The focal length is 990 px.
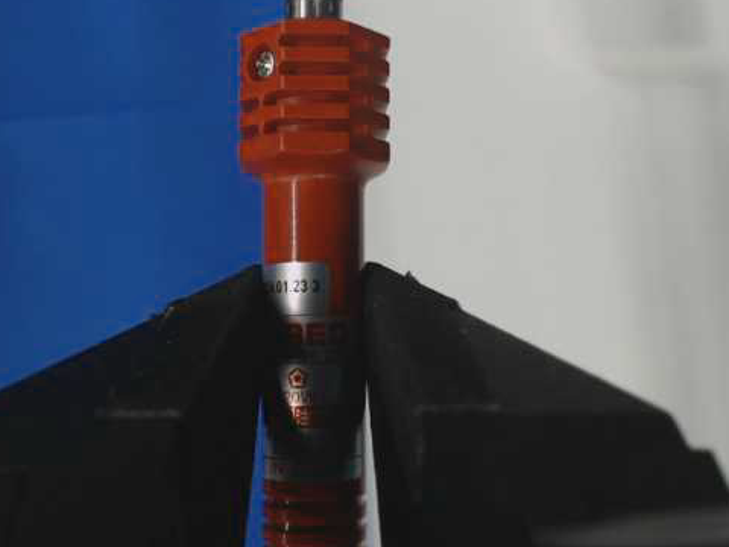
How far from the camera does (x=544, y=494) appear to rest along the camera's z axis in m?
0.08

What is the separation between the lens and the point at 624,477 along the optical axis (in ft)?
0.26

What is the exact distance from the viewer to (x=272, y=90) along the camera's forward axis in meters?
0.15

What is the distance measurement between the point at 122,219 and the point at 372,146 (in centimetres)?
16.8

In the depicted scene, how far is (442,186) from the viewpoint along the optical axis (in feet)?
0.98

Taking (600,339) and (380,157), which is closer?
(380,157)

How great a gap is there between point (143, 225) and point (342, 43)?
0.16 m

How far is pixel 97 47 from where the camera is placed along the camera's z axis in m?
0.31

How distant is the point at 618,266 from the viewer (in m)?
0.29

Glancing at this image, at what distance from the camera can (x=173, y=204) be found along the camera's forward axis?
0.998 feet

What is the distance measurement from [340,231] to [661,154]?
17.4 cm

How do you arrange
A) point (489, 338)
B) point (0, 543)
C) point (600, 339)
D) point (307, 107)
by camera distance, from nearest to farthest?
point (0, 543) → point (489, 338) → point (307, 107) → point (600, 339)

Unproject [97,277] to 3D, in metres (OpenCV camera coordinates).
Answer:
(-0.082, 0.001, 0.301)

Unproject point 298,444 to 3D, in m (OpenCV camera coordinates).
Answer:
(-0.010, 0.026, 0.151)

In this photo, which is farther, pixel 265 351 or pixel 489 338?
pixel 265 351

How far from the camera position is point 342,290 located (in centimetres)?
15.3

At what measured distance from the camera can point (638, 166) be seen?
0.978 feet

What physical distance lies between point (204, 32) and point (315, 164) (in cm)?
17.8

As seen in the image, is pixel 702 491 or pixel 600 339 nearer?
pixel 702 491

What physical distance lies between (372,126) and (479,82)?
0.16 metres

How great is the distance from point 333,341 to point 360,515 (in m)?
0.03

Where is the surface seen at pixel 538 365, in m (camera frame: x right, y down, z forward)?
(0.017, 0.009, 0.100)

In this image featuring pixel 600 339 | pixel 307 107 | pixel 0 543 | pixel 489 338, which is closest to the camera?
pixel 0 543
